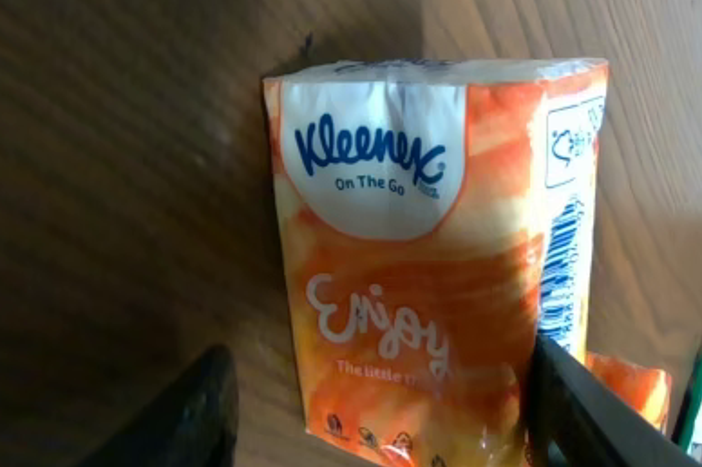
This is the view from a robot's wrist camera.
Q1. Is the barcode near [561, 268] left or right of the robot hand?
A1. right

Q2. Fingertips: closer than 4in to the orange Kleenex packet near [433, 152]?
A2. Yes.

